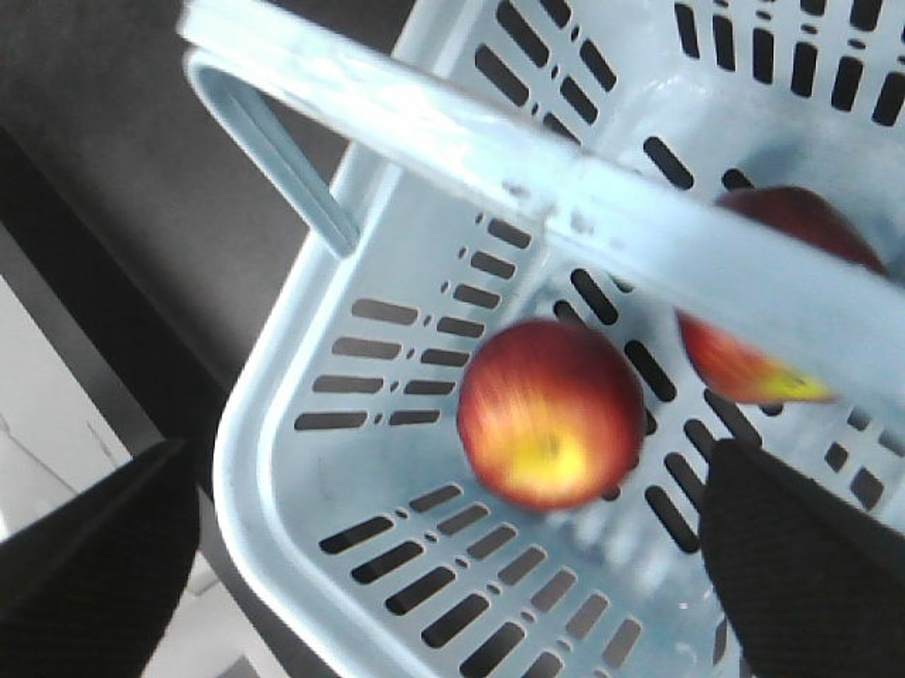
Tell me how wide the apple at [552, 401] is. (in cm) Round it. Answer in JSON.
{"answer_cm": 8}

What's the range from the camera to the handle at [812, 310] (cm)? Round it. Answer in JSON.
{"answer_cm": 10}

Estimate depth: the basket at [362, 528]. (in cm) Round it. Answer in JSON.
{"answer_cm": 28}

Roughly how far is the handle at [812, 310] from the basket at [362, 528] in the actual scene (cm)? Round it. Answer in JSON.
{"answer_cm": 22}

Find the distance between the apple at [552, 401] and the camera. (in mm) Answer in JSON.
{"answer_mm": 268}

